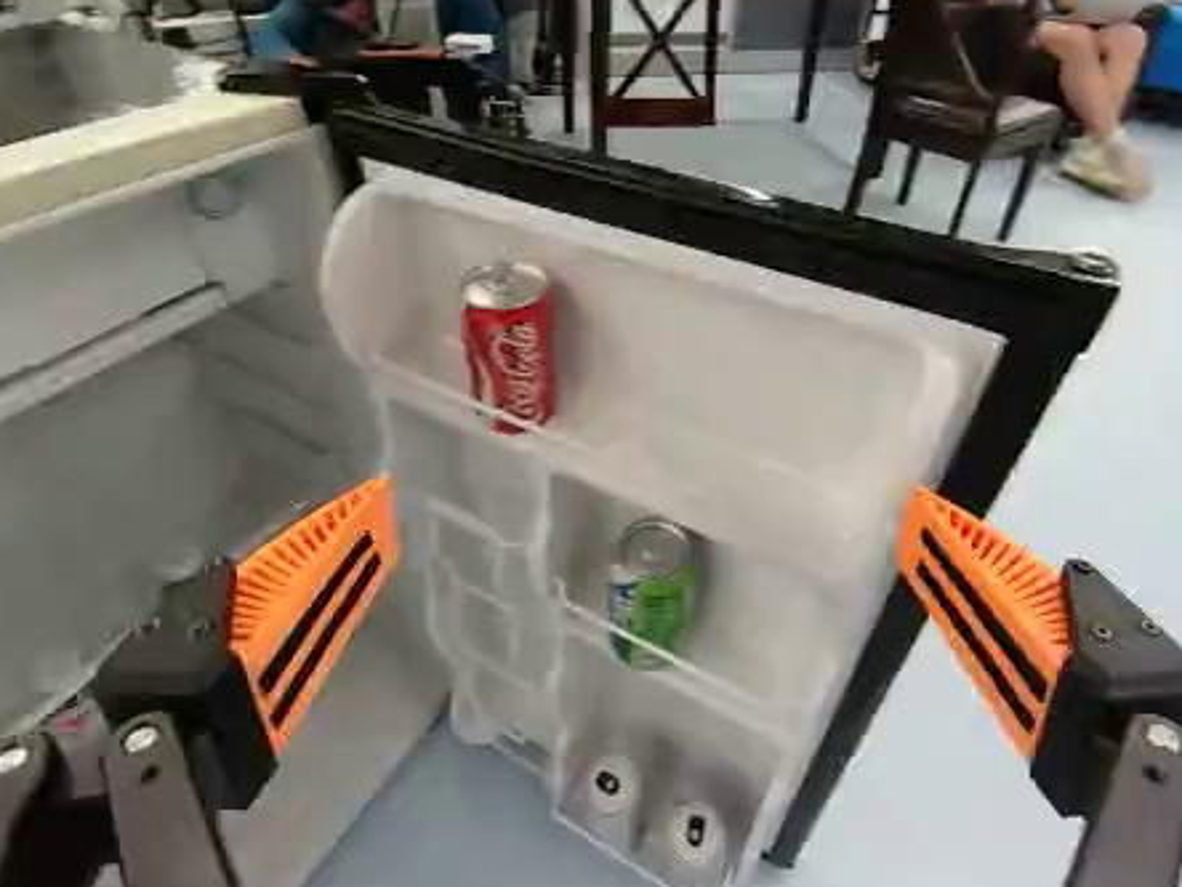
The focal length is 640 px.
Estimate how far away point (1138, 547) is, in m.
1.154
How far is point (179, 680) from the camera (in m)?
0.105
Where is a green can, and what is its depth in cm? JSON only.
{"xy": [650, 576], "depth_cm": 44.1}
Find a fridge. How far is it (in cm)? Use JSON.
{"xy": [776, 363], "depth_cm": 36.2}
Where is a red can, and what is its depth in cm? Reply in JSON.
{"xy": [509, 296], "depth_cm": 37.6}
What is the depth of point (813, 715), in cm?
42.3
